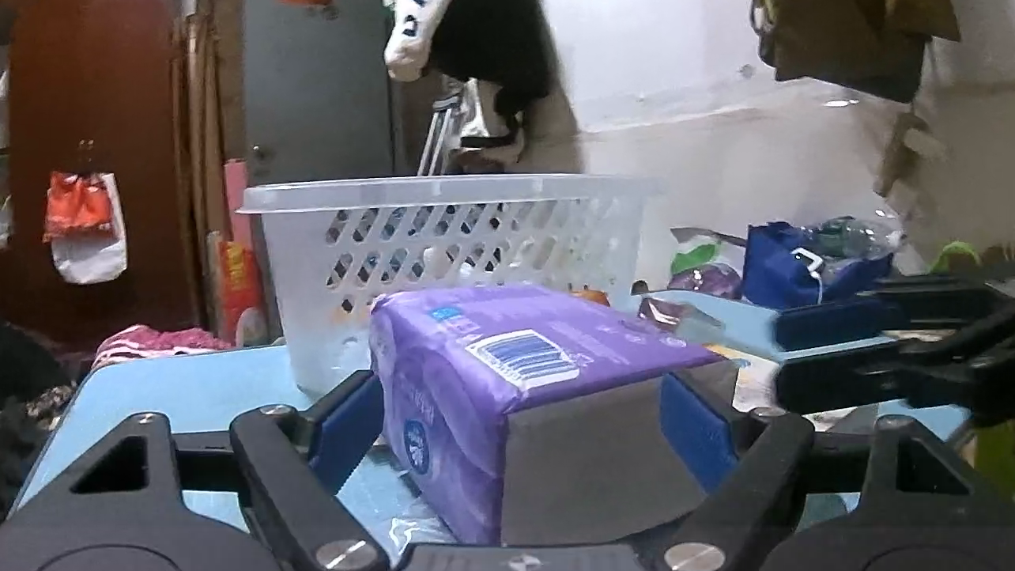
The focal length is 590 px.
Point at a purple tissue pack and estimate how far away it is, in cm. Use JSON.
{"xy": [519, 366], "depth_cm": 17.3}
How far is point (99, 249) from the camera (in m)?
1.940
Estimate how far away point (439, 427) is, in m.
0.188
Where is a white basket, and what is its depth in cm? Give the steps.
Pixel: (454, 232)
Opposite edges: (276, 293), (636, 180)
Size in pixels = sqrt((636 - 276)^2 + (293 - 180)^2) = 377 px
True size: about 24.2 cm
Distance from the camera = focal length * true size / size in pixels = 590 * 24.2 / 377 = 37.9 cm
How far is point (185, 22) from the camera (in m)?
2.377
